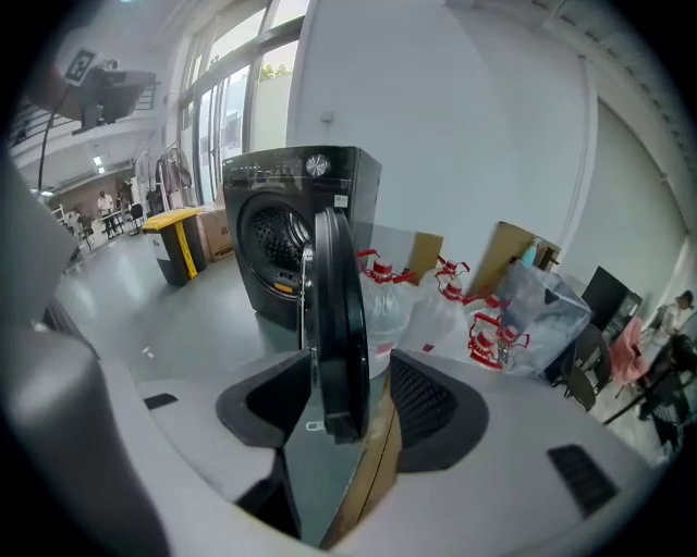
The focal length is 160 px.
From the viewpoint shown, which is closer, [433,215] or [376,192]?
[376,192]

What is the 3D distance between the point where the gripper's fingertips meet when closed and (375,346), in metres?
0.532

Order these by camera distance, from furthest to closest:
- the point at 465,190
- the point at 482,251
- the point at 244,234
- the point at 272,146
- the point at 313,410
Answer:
the point at 272,146 → the point at 482,251 → the point at 465,190 → the point at 244,234 → the point at 313,410

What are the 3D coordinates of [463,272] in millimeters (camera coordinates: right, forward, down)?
(909, 1199, 1)

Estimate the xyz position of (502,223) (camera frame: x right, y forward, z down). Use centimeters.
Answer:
(107.9, 91.5, -35.0)

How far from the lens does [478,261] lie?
3.662 feet

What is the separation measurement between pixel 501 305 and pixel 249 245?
145.7 cm

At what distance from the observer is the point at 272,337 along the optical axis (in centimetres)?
84.5

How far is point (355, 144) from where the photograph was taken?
3.392ft

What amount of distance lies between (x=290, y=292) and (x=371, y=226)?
22.25 inches

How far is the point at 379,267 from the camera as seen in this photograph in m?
0.541

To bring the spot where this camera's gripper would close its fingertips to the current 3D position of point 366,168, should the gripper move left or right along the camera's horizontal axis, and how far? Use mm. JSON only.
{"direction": "right", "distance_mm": 59}

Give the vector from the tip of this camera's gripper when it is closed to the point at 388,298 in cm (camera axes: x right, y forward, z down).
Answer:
(12.7, 42.3, 3.3)

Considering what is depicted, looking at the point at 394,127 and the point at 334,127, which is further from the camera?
the point at 334,127

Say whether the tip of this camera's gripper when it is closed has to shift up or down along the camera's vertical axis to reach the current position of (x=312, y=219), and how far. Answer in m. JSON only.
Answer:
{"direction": "up", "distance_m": 0.231}

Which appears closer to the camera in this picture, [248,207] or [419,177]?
[248,207]

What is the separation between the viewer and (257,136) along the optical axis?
5.050 ft

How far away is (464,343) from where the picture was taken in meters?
0.491

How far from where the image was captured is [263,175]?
1.613 ft

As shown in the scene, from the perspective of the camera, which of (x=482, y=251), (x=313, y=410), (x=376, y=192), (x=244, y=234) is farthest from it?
(x=482, y=251)

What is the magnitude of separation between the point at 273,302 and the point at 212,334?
0.446 metres

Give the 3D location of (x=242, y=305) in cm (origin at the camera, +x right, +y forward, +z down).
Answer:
(-74.9, 100.3, 22.5)

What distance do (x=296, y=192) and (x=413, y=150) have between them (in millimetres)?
932

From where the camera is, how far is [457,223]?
41.52 inches

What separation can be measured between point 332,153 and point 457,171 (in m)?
0.966

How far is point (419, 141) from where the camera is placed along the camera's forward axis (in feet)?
2.922

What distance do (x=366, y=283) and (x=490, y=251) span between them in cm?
113.4
